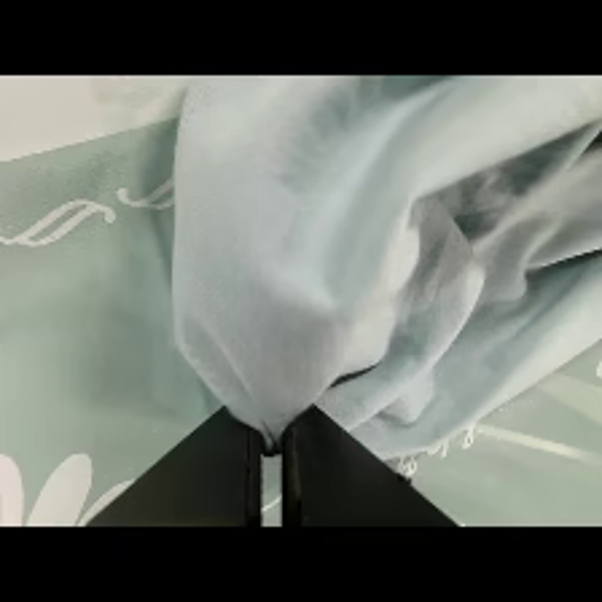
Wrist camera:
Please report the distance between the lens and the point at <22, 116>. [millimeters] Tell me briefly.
162mm.
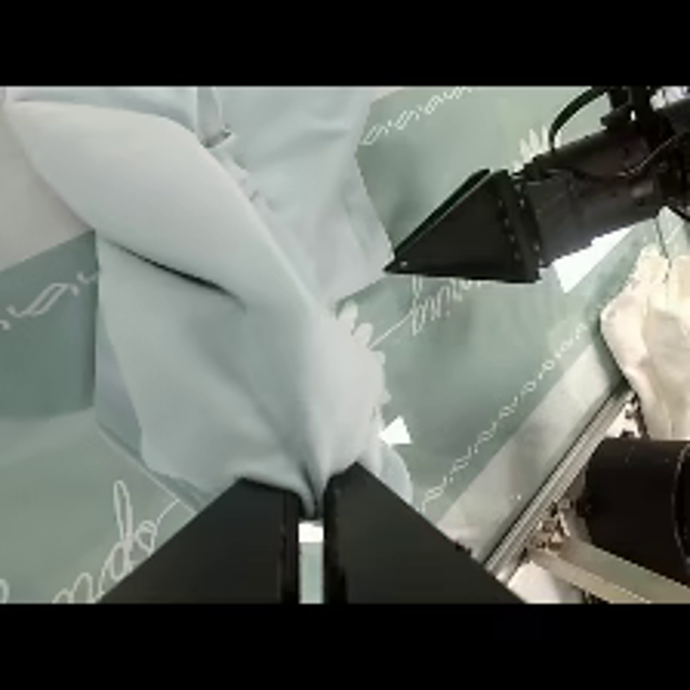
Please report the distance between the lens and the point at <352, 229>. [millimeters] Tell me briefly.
448mm.
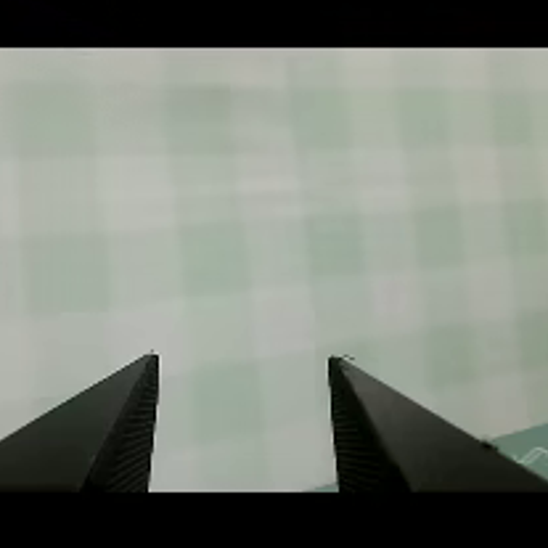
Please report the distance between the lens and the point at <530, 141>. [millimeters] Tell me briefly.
452mm.
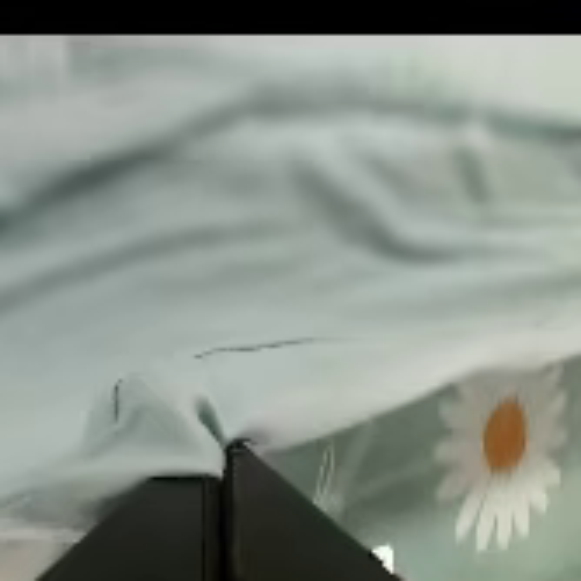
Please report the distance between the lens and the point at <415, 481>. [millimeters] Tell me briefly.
413mm.
